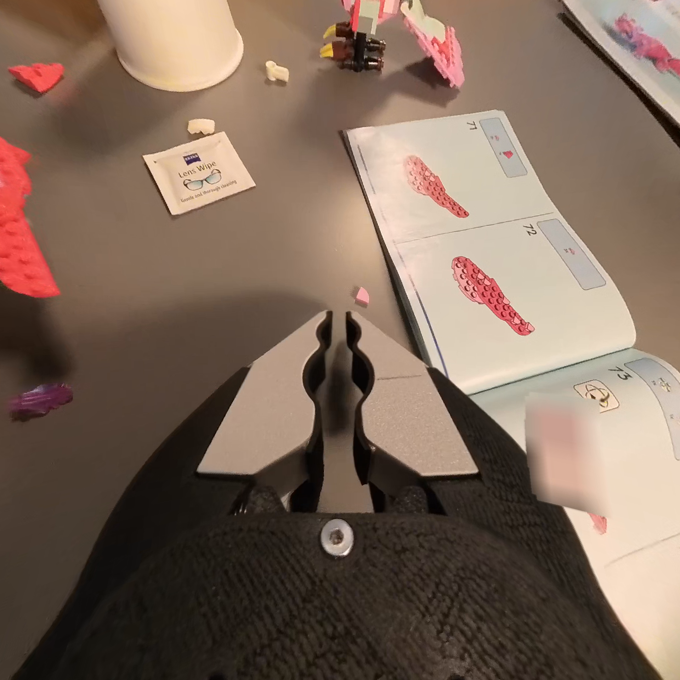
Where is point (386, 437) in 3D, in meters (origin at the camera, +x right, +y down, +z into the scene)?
(0.012, 0.025, 0.072)

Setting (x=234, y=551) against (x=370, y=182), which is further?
(x=370, y=182)

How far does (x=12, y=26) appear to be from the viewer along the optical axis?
211mm

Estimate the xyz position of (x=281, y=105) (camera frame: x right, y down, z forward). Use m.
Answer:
(-0.043, -0.171, 0.208)

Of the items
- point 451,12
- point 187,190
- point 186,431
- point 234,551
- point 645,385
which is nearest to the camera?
point 234,551

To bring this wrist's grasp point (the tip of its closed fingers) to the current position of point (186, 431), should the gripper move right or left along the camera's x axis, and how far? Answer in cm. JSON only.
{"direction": "left", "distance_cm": 4.0}

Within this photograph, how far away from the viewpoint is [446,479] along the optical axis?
64mm

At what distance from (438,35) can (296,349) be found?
0.851 feet

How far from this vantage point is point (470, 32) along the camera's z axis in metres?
0.247

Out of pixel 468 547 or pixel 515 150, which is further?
pixel 515 150

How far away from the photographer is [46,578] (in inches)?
4.84

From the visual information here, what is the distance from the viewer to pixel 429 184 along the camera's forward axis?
7.70 inches

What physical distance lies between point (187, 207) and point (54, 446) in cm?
14.6

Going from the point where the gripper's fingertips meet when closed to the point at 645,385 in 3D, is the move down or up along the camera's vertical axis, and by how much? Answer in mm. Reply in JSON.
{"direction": "down", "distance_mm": 37}

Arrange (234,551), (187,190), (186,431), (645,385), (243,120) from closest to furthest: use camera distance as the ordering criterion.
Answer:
1. (234,551)
2. (186,431)
3. (645,385)
4. (187,190)
5. (243,120)

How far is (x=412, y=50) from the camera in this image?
235 mm

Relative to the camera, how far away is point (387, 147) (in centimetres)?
20.1

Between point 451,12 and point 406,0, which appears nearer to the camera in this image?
point 406,0

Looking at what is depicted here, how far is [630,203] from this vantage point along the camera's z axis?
205mm

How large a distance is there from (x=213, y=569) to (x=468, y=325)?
0.155m

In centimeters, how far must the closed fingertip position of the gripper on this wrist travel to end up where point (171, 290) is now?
9.8

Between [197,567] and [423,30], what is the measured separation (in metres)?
0.309

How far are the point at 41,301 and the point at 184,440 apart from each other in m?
0.157

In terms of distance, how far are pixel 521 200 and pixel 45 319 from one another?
299 mm

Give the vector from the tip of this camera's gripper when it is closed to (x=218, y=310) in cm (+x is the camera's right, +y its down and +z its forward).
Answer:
(-6.9, -0.3, 0.9)

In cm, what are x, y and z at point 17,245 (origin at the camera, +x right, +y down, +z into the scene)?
(-13.9, -4.1, 12.3)

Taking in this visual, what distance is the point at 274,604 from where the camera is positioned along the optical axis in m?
0.043
